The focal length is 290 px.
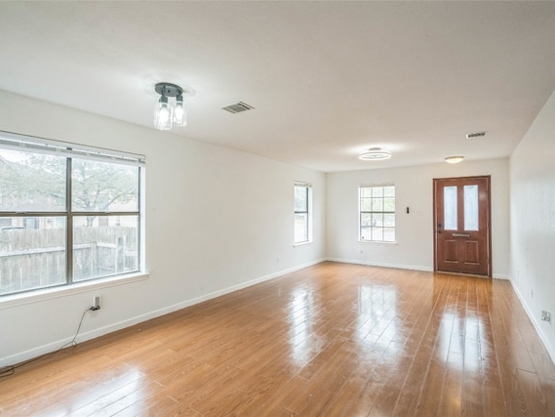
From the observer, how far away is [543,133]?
302 cm

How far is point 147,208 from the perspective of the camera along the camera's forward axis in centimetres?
367

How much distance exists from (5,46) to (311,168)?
5939 mm

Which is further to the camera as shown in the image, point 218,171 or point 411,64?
point 218,171

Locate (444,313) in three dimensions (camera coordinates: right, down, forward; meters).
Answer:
(2.21, 1.40, 3.95)

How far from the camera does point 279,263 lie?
6.16 m

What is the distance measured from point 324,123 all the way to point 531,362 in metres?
3.07

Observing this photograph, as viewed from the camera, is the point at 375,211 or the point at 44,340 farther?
the point at 375,211

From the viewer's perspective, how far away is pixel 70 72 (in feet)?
7.33

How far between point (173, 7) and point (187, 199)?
2925 millimetres

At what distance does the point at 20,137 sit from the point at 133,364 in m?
2.34

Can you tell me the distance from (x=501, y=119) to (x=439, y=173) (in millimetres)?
3275

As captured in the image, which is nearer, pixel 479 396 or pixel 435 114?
pixel 479 396

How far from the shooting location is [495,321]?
3.71 metres

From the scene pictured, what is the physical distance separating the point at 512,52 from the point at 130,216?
393 cm

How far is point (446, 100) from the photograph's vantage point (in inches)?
109

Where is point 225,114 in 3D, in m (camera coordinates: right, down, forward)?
(-0.57, -1.03, 3.19)

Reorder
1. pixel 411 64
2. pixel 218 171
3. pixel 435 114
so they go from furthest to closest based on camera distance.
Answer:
pixel 218 171, pixel 435 114, pixel 411 64

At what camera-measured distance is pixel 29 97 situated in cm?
269

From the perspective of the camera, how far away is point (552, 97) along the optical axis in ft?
8.74

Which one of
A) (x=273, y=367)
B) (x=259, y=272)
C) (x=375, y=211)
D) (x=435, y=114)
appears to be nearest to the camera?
(x=273, y=367)

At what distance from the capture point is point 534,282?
355cm

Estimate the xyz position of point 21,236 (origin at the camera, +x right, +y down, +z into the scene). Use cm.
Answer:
(-245, 27, 274)
